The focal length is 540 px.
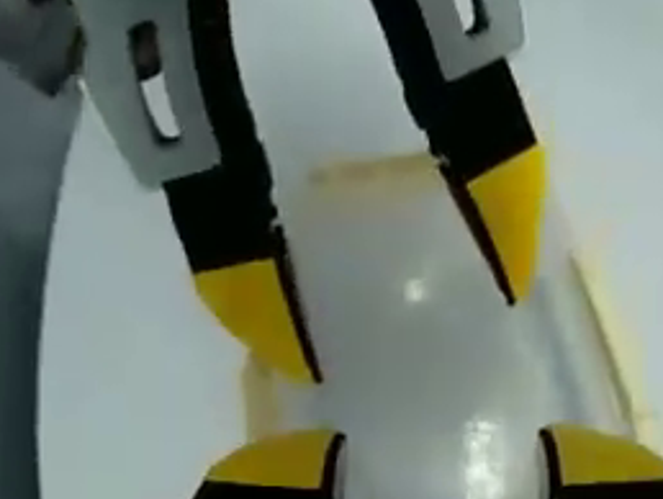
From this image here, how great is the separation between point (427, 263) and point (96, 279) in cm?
19.0

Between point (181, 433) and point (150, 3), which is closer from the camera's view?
point (150, 3)

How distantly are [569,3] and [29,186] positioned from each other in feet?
1.323

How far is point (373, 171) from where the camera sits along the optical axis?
0.292 m

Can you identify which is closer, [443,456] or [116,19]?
[116,19]

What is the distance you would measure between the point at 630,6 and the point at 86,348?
16.41 inches

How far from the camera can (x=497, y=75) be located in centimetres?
11.6

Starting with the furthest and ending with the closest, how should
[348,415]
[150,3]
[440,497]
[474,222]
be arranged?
[348,415], [440,497], [474,222], [150,3]

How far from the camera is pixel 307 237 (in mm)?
283

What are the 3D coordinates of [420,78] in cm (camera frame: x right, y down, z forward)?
(2.0, -3.9, 11.9)

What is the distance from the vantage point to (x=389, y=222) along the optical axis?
0.275m

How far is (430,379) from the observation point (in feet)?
0.763

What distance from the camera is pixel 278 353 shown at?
0.140 m

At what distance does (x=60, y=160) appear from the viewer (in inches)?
14.59

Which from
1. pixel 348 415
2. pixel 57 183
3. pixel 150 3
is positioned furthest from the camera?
pixel 57 183

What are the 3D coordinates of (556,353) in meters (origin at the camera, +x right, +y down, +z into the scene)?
(0.096, 0.048, 0.222)

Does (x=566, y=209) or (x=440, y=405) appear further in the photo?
(x=566, y=209)

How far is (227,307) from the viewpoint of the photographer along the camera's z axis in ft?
0.435

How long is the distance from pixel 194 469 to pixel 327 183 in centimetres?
16.4

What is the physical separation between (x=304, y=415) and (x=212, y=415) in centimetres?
4.5

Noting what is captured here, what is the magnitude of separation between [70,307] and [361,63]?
237mm

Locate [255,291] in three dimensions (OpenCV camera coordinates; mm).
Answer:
(-18, 10, 131)

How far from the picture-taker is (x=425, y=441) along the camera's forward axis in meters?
0.219
